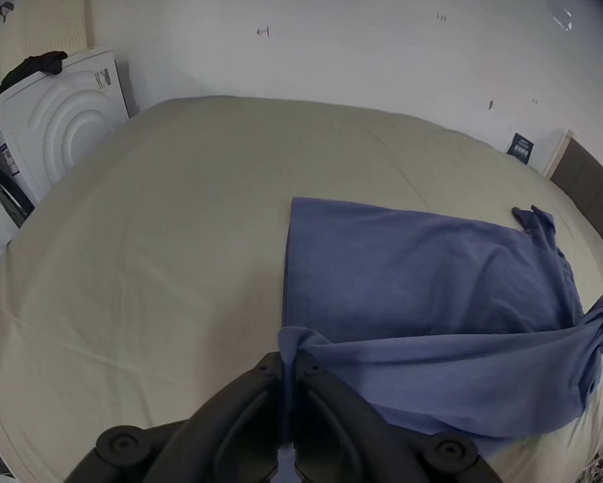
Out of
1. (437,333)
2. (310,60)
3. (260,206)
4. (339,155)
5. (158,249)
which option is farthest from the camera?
(310,60)

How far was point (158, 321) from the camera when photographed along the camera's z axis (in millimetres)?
176

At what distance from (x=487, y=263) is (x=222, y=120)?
2.056 feet

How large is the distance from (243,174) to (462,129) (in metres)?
0.996

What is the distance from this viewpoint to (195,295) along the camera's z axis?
19.9 cm

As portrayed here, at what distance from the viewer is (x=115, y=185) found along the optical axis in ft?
1.044

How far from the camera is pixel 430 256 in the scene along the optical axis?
0.802ft

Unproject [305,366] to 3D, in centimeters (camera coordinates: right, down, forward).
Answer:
(0.2, 5.5, 9.1)

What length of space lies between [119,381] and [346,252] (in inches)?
10.32

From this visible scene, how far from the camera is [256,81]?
0.744m

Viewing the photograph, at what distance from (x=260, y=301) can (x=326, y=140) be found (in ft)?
1.210

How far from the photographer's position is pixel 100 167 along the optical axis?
0.367 meters

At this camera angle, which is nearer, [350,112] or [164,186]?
[164,186]

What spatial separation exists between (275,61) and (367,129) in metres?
0.496

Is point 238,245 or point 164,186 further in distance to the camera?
point 164,186

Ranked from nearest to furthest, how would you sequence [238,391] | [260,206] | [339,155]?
[238,391] → [260,206] → [339,155]

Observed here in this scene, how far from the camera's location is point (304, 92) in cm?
77.2

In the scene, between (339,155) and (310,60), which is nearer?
(339,155)

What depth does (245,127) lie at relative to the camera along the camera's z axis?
18.79 inches

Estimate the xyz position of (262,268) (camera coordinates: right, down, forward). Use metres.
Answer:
(-0.039, 0.027, 0.224)

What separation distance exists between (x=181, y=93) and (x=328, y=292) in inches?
40.70

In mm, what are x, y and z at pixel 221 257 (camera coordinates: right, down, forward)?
(-84, 17, 230)

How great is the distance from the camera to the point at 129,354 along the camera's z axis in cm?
15.1
